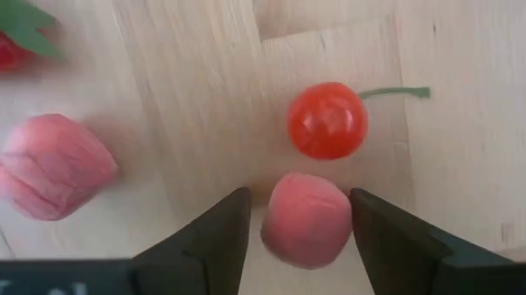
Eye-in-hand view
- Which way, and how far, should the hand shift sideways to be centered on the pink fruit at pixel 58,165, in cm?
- 7.6 centimeters to the left
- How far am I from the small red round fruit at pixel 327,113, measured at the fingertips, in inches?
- approx. 1.6 inches
